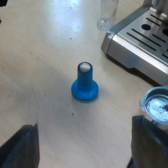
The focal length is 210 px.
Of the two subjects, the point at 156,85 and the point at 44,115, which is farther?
the point at 156,85

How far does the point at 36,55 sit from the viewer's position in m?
0.455

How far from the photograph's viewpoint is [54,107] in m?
0.383

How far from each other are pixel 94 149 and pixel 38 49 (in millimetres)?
248

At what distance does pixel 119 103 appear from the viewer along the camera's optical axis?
0.390m

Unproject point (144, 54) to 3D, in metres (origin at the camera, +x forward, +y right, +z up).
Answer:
(0.388, 0.109, 0.054)

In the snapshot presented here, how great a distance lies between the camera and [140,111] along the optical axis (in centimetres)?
38.0

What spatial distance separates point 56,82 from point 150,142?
0.334 m

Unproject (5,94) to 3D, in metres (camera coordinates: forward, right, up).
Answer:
(0.397, -0.146, -0.019)

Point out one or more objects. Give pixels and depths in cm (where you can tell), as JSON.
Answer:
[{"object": "measuring glass", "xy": [107, 14]}, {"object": "tamper", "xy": [84, 85], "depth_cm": 36.7}]

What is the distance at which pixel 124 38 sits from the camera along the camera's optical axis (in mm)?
407

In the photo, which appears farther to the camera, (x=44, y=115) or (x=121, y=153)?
(x=44, y=115)

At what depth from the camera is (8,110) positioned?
377mm

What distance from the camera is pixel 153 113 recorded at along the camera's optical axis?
32.8 cm

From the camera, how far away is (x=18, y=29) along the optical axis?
1.648 ft

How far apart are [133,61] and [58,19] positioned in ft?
0.762

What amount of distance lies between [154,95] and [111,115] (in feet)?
0.266

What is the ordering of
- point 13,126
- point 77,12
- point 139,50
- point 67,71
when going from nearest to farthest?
point 13,126 < point 139,50 < point 67,71 < point 77,12
